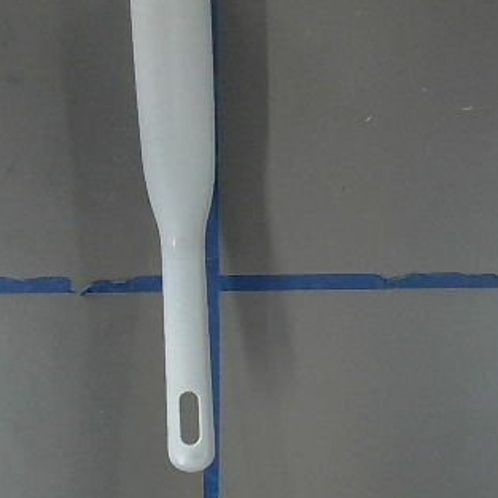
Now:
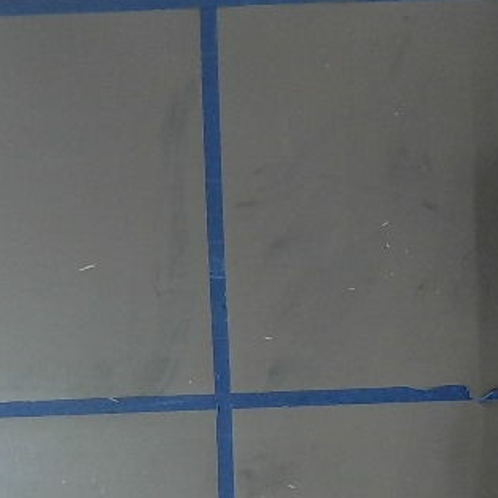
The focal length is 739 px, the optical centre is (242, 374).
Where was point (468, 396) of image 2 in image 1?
[69, 289]
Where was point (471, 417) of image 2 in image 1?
[74, 311]
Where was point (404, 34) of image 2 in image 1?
out of view
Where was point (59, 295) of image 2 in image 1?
out of view
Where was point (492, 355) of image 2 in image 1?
[92, 246]
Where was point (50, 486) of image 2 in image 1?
out of view
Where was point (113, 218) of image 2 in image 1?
out of view
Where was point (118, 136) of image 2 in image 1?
out of view
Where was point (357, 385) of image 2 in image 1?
out of view
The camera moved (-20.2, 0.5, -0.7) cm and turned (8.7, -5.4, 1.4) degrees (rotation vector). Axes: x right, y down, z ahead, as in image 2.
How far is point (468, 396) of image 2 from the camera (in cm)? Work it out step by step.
In image 1: (69, 289)
Lens distortion: small
With the camera's turn undone = (69, 289) rotated by (-8.7, 5.4, -1.4) degrees = (141, 405)
Parallax in x = 141 − 468 = -327 px
Pixels from centre = 141 − 242 = -101 px
Depth = (focal length × move right − pixels from centre × move ahead) / parallax = (739 × (-20.2) − (-101) × (-0.7)) / (-327) = (-14927.8 − 70.7) / (-327) = -14998.5 / (-327) = 45.9 cm
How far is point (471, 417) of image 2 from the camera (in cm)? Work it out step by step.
In image 1: (74, 311)
Lens distortion: small
With the camera's turn undone = (74, 311) rotated by (-8.7, 5.4, -1.4) degrees = (146, 427)
Parallax in x = 146 − 471 = -325 px
Pixels from centre = 146 − 242 = -96 px
Depth = (focal length × move right − pixels from centre × move ahead) / parallax = (739 × (-20.2) − (-96) × (-0.7)) / (-325) = (-14927.8 − 67.2) / (-325) = -14995 / (-325) = 46.1 cm
